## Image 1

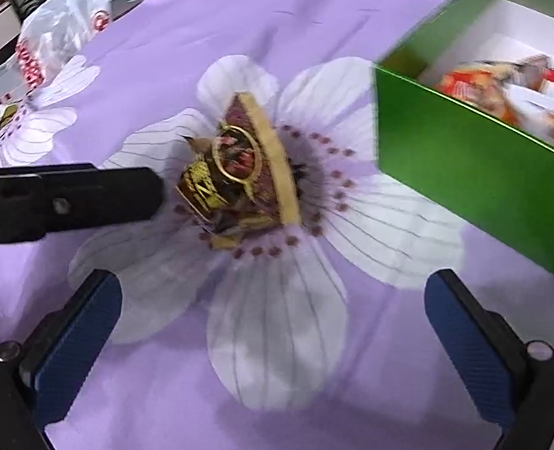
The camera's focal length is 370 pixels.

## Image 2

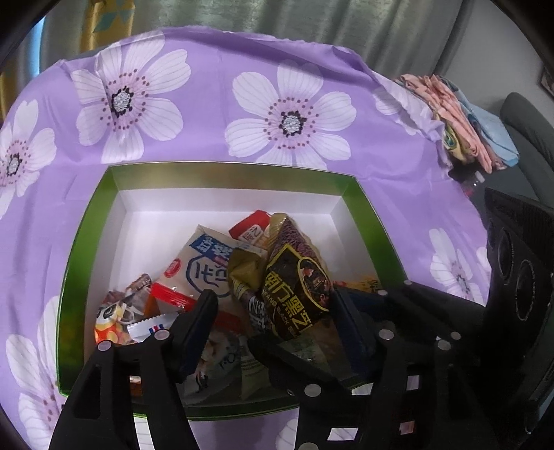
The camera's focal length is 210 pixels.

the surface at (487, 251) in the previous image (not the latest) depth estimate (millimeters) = 163
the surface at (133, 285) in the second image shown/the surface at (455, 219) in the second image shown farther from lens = surface at (455, 219) in the second image shown
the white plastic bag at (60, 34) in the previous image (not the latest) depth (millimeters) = 573
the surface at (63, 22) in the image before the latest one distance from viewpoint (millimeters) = 569
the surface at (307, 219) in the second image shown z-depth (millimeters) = 266
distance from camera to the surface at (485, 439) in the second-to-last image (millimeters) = 117
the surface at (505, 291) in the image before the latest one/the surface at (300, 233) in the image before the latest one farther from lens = surface at (300, 233) in the image before the latest one
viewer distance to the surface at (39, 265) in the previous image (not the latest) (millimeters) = 206
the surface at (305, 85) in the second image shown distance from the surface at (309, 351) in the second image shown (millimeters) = 389
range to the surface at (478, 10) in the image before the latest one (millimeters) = 202
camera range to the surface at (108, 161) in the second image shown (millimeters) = 264
